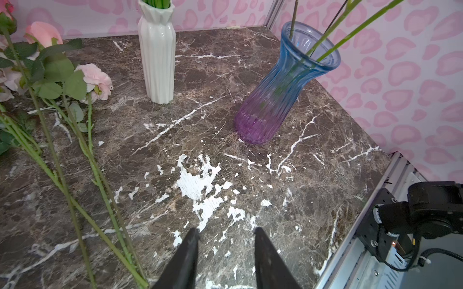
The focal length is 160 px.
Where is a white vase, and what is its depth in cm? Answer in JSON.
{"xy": [156, 32], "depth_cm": 25.3}
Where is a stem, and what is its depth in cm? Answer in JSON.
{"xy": [50, 143], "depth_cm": 27.5}
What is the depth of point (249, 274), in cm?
27.5
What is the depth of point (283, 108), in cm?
31.8
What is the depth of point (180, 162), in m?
0.330
